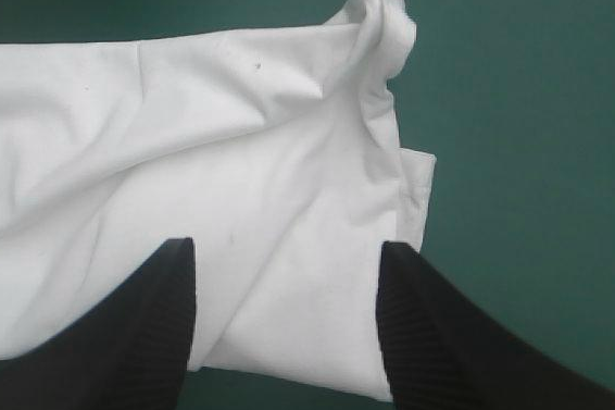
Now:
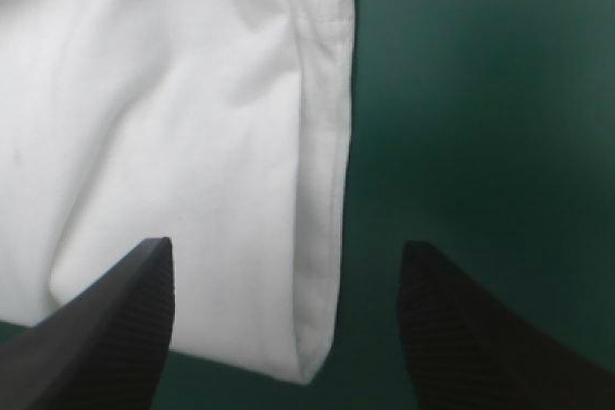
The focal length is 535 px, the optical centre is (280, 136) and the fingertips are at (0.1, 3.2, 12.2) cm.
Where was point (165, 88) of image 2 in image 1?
[314, 209]
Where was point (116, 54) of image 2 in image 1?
[302, 185]
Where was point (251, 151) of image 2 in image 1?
[366, 255]
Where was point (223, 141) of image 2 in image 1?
[348, 247]
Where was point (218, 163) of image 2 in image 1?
[345, 260]
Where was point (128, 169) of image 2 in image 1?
[293, 257]
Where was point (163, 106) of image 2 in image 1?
[313, 220]
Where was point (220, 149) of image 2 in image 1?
[346, 251]
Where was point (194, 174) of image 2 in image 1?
[329, 265]
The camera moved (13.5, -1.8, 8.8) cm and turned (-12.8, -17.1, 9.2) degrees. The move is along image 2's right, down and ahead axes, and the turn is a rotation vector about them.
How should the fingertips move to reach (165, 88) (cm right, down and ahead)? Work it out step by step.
Same point in image 1: (314, 209)
Lens distortion: small
Without the rotation = (314, 209) rotated by (12.8, 17.1, -9.2) degrees = (484, 69)
Disparity in x = 484 - 165 = 319 px
Pixels from centre = 484 - 280 = 204 px
Depth = (focal length * move right - pixels from centre * move ahead) / disparity = (535 * 13.5 - 204 * 8.8) / 319 = (7222.5 - 1795.2) / 319 = 5427.3 / 319 = 17.0 cm
Right of the camera = (x - centre x) * depth / focal length = (165 - 280) * 17.0 / 535 = -3.7 cm
Down from the camera = (y - centre y) * depth / focal length = (88 - 136) * 17.0 / 535 = -1.5 cm
Offset = (right, down, depth) - fingertips = (-3.7, -1.5, 17.0) - (0.1, 3.2, 12.2) = (-3.8, -4.7, 4.8) cm
Between the fingers? no
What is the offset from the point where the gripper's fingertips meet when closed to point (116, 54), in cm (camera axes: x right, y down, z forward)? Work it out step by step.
Same point in image 1: (302, 185)
Lens distortion: small
Without the rotation = (302, 185) rotated by (12.8, 17.1, -9.2) degrees = (468, 46)
Disparity in x = 468 - 116 = 352 px
Pixels from centre = 468 - 280 = 188 px
Depth = (focal length * move right - pixels from centre * move ahead) / disparity = (535 * 13.5 - 188 * 8.8) / 352 = (7222.5 - 1654.4) / 352 = 5568.1 / 352 = 15.8 cm
Right of the camera = (x - centre x) * depth / focal length = (116 - 280) * 15.8 / 535 = -4.8 cm
Down from the camera = (y - centre y) * depth / focal length = (54 - 136) * 15.8 / 535 = -2.4 cm
Offset = (right, down, depth) - fingertips = (-4.8, -2.4, 15.8) - (0.1, 3.2, 12.2) = (-4.9, -5.6, 3.6) cm
Between the fingers? no
